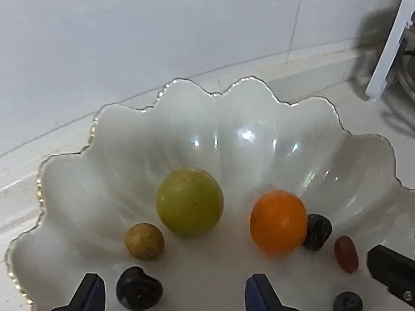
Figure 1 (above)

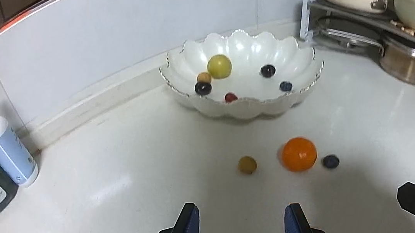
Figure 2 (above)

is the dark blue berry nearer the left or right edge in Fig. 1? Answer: left
